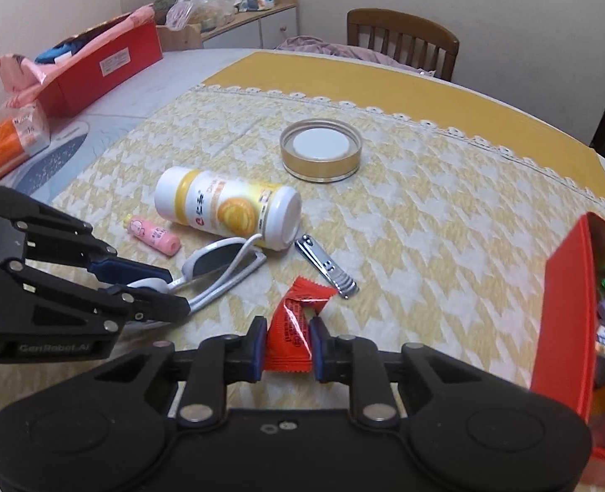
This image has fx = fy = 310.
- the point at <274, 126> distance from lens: 0.335 meters
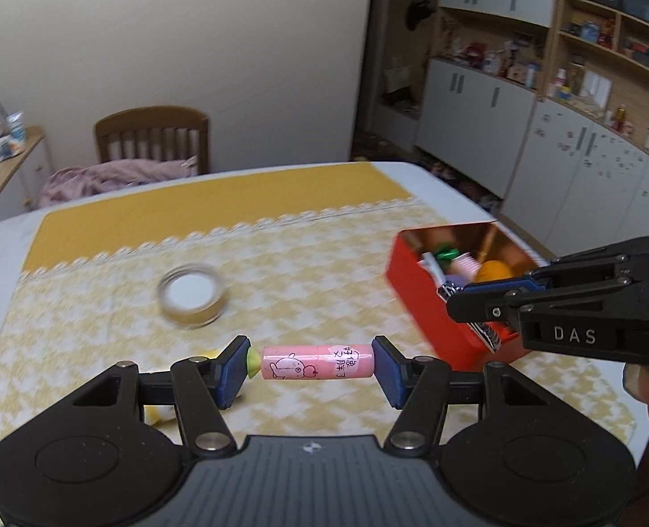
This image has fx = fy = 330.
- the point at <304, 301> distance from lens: 0.373 meters
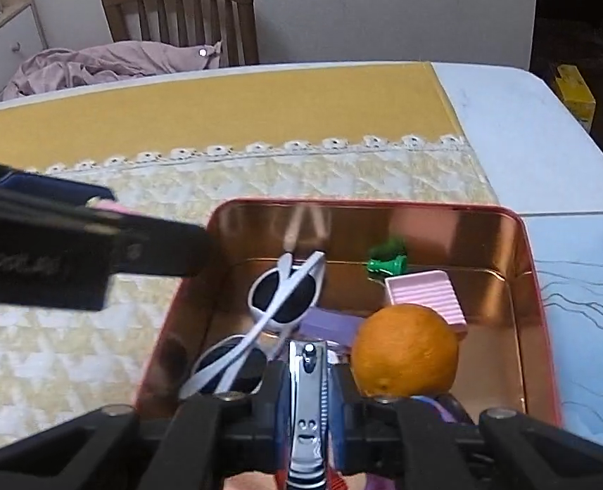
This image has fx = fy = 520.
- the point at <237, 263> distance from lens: 0.342 meters
